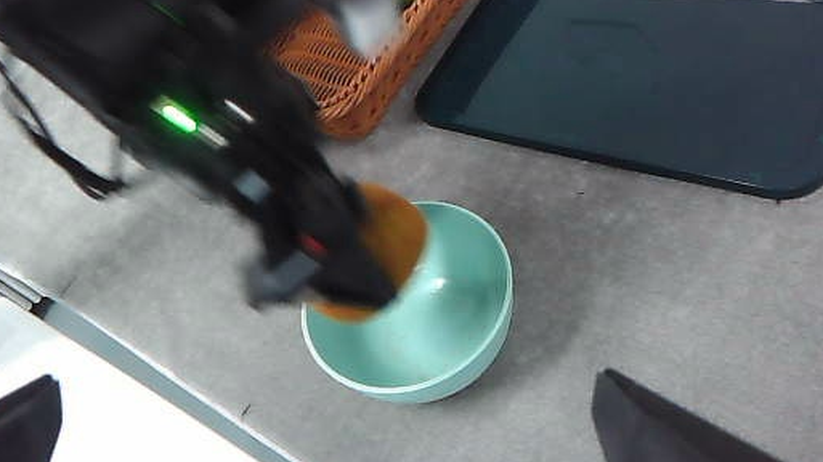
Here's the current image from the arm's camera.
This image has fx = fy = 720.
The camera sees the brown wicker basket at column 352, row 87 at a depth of 49.8 centimeters.
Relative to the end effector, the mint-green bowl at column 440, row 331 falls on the right.
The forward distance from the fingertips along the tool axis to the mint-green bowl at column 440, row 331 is 26.8 centimeters.
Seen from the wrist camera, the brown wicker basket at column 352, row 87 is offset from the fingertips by 1.7 centimeters to the right.
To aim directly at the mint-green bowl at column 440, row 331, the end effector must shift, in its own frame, down.
